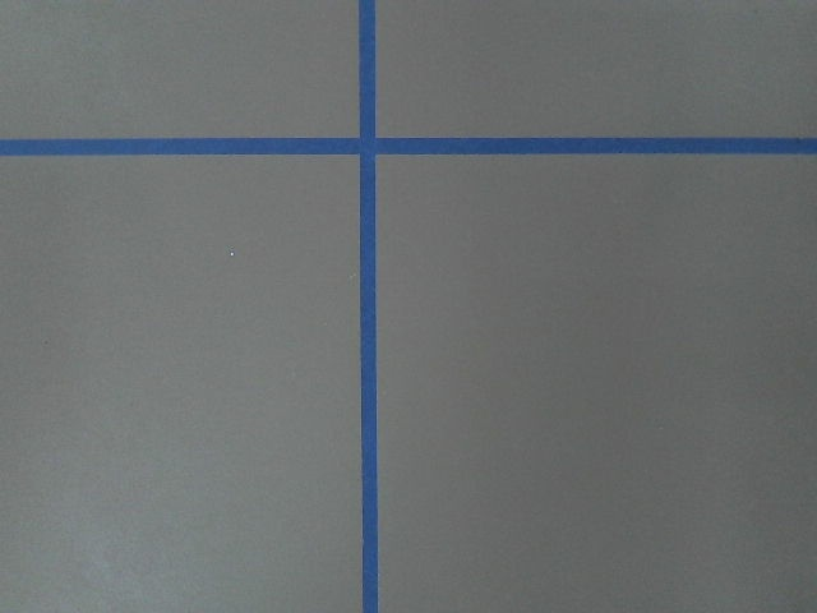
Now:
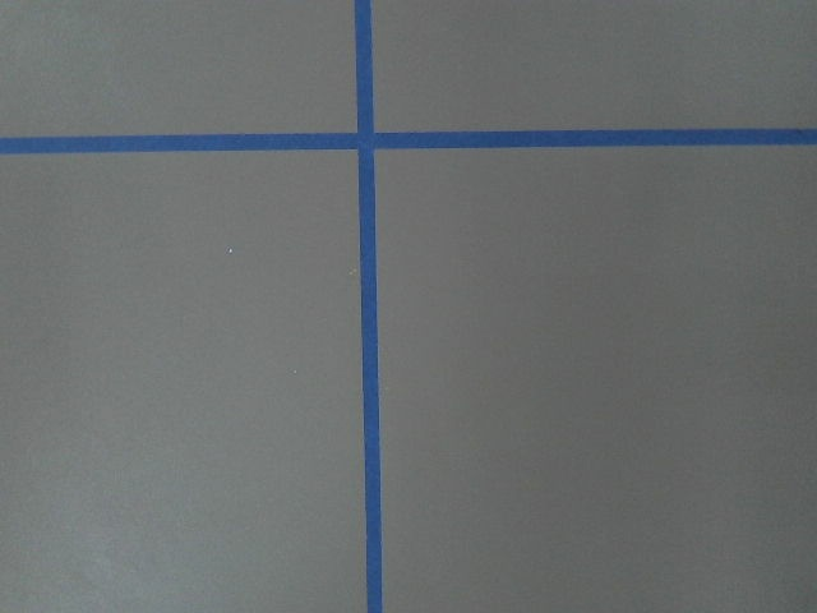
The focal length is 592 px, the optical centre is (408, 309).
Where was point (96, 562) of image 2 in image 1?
[95, 563]
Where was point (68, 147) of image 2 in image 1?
[72, 149]
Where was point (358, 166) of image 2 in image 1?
[359, 172]
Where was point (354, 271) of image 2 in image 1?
[355, 275]
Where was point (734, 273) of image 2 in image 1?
[734, 281]
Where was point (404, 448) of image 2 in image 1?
[402, 453]
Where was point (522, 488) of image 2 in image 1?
[520, 493]
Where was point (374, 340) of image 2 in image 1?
[374, 344]
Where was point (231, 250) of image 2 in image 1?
[233, 254]
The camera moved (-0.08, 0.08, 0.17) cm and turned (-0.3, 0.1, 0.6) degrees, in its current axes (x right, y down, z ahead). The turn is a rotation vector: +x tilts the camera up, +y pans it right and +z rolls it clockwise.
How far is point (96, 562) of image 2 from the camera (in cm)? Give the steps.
Same point in image 1: (95, 563)
Lens distortion: small
Corrected for the turn = (95, 563) rotated by (0.3, -0.1, -0.6) degrees = (97, 563)
Parallax in x = 97 - 96 = 1 px, too small to triangulate
Depth by eye ≈ 39.1 cm
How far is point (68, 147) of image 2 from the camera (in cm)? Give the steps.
Same point in image 1: (72, 149)
Lens distortion: small
Corrected for the turn = (72, 149) rotated by (0.3, -0.1, -0.6) degrees = (68, 149)
Parallax in y = 149 - 147 = 2 px, too small to triangulate
Depth by eye ≈ 36.6 cm
